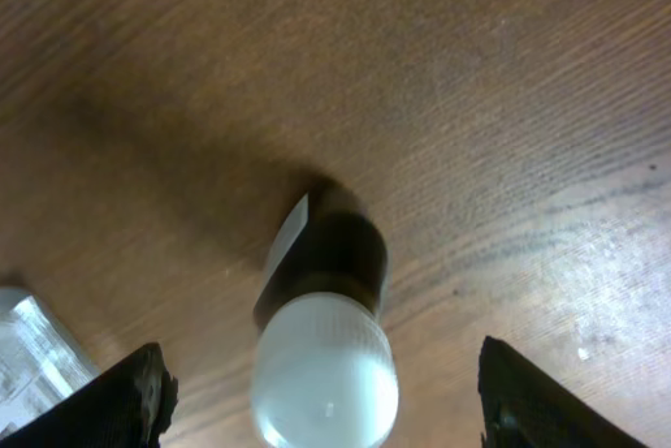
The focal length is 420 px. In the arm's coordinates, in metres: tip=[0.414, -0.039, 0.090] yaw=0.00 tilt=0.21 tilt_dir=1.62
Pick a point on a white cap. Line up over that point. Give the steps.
White cap: pixel (325, 387)
Where the gripper would land: (304, 367)
Offset right in the picture ≈ 0.004 m
Offset up in the picture ≈ 0.005 m, after correcting for the viewing angle (in raw pixels, the point is below the landing spot)
Picture right, in the arm's axes = (cos(yaw), sin(yaw)) = (cos(0.00), sin(0.00)) = (1.000, 0.000)
Picture up, in the arm's axes = (-sin(yaw), cos(yaw)) = (0.000, 1.000)
Move = offset right * picture right + offset up * picture up = 0.004 * (1.000, 0.000) + 0.005 * (0.000, 1.000) = (0.004, 0.005) m
Goal = tip + move = (0.414, -0.039) + (0.004, 0.005) = (0.418, -0.034) m
Length of the move = sqrt(0.004^2 + 0.005^2) = 0.006 m
Lined up before moving (within 0.02 m)? 0.006 < 0.02, so yes
